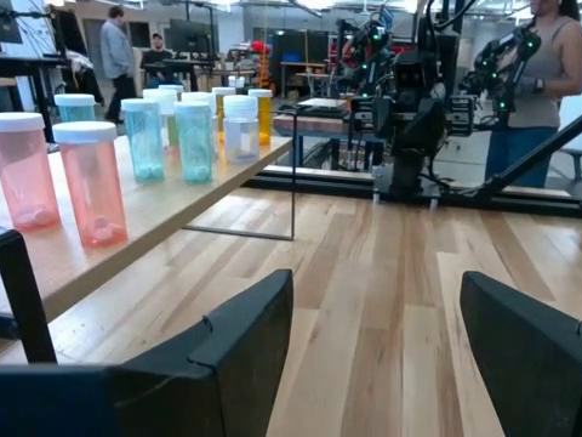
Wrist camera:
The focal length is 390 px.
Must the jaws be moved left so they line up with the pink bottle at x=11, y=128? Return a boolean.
True

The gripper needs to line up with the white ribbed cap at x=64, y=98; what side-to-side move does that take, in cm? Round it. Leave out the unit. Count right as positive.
-23

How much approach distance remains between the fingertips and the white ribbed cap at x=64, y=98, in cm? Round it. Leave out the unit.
22

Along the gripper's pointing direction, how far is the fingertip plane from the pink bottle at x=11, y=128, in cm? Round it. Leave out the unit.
11

